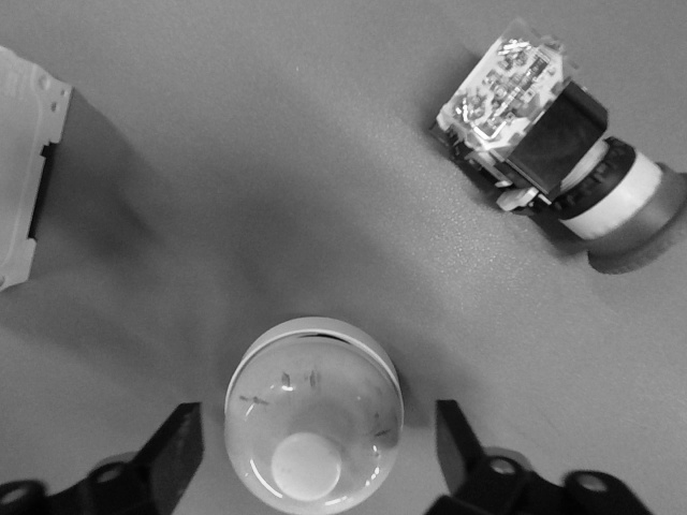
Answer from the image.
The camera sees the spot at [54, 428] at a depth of 15.8 cm.
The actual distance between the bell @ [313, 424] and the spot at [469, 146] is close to 9.5 cm.
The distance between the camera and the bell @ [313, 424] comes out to 12.1 cm.
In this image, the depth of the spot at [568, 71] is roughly 11.5 cm.
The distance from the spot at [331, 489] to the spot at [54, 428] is 11.4 cm.
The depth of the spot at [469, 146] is 12.4 cm.
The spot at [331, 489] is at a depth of 12.2 cm.
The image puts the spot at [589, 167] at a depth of 11.9 cm.
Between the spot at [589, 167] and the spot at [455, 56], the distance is 5.7 cm.
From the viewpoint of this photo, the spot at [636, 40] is 13.7 cm away.
